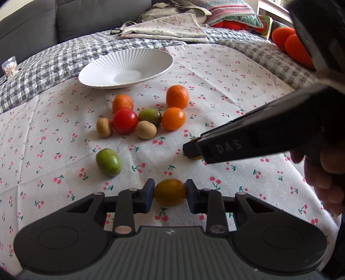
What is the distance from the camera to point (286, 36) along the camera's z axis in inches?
12.85

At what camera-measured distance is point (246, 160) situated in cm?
19.6

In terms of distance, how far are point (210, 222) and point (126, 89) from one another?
0.315 m

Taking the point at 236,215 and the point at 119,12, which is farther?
the point at 119,12

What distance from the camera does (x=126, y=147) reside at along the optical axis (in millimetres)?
214

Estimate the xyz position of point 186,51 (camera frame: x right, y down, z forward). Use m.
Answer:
(0.050, -0.290, 0.436)

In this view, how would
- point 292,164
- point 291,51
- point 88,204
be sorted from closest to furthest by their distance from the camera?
point 88,204
point 292,164
point 291,51

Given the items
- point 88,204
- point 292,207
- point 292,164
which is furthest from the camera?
point 292,164

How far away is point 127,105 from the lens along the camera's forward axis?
244mm

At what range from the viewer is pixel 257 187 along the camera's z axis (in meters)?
0.171

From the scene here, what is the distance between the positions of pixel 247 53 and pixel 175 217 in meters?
0.498

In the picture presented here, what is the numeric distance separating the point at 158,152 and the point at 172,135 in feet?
0.114

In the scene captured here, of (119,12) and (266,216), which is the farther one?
(119,12)

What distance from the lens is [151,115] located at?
0.747 feet

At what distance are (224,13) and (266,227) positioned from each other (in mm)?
796

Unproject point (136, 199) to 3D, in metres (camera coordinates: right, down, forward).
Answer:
(-0.022, 0.037, 0.100)

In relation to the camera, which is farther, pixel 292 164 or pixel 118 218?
pixel 292 164

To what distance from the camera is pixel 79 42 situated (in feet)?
1.721

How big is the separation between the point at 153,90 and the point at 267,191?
269 mm

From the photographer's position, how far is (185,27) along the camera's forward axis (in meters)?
0.515

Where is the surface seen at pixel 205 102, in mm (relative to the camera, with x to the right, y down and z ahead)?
(62, -75, 277)

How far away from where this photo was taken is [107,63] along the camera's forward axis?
1.167 feet

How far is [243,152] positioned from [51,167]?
9.69 inches
